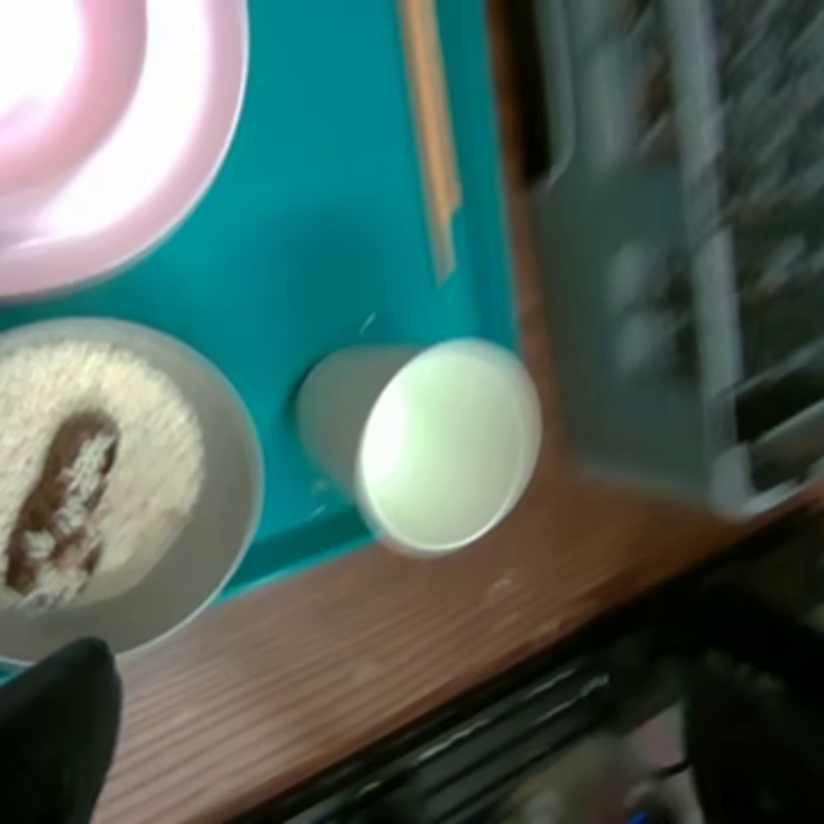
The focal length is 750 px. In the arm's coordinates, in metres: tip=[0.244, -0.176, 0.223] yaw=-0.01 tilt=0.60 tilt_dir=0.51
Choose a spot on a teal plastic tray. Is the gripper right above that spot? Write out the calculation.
Teal plastic tray: pixel (289, 278)
Spot straight below the gripper: (109, 419)
Gap right in the image ≈ 0.078 m
Gap up in the image ≈ 0.053 m
Image right, in the arm's axes = (cos(yaw), sin(yaw)) = (cos(-0.01), sin(-0.01)) = (1.000, -0.010)
Image up, in the arm's axes = (-sin(yaw), cos(yaw)) = (0.010, 1.000)
Move = gap right * image right + gap up * image up = 0.078 * (1.000, -0.010) + 0.053 * (0.010, 1.000) = (0.079, 0.052) m
Goal = tip + move = (0.244, -0.176) + (0.079, 0.052) = (0.323, -0.124) m
Distance to move = sqrt(0.079^2 + 0.052^2) = 0.095 m
Lined up (within 0.02 m)? 0.095 >= 0.02, so no
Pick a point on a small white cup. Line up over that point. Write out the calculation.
Small white cup: pixel (420, 415)
Spot straight below the gripper: (109, 419)
Gap right in the image ≈ 0.098 m
Gap up in the image ≈ 0.003 m
Image right, in the arm's axes = (cos(yaw), sin(yaw)) = (cos(-0.01), sin(-0.01)) = (1.000, -0.010)
Image up, in the arm's axes = (-sin(yaw), cos(yaw)) = (0.010, 1.000)
Move = gap right * image right + gap up * image up = 0.098 * (1.000, -0.010) + 0.003 * (0.010, 1.000) = (0.098, 0.002) m
Goal = tip + move = (0.244, -0.176) + (0.098, 0.002) = (0.342, -0.174) m
Distance to move = sqrt(0.098^2 + 0.002^2) = 0.098 m
Lined up before the move (within 0.02 m)? 0.098 >= 0.02, so no
